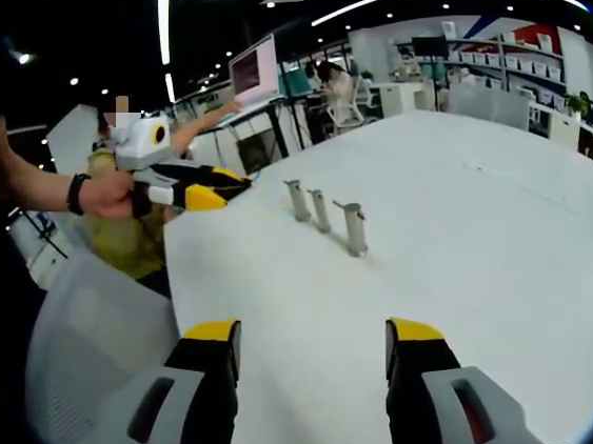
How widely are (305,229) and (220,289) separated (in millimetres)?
152

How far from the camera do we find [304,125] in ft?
7.090

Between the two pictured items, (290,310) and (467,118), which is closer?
(290,310)

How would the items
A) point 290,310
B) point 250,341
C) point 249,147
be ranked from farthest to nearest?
point 249,147, point 290,310, point 250,341

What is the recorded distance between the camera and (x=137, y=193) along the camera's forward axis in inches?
9.49

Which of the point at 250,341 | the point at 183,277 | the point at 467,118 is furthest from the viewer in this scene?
the point at 467,118

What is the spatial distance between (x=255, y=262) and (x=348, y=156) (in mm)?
378

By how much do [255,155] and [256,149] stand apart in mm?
73

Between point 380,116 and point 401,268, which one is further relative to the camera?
point 380,116

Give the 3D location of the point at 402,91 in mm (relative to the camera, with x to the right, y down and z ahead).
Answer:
(1570, -1981, 2651)

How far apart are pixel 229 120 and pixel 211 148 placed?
154.6 centimetres

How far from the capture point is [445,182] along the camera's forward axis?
0.339m

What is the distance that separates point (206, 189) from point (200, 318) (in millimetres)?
158

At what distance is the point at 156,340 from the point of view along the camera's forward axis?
0.208m

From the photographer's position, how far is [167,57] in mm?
3126

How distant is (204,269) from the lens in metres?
0.319

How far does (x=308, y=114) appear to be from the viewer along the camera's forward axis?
7.183 feet

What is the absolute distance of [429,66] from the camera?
2.547 m

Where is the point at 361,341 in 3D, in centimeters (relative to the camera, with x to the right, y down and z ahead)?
(5.8, 10.8, 17.4)

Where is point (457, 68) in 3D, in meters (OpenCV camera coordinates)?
(3.377, -3.308, 2.944)

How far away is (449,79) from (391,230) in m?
4.788

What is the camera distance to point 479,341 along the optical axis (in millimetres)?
126

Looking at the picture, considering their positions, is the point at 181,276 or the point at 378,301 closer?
the point at 378,301
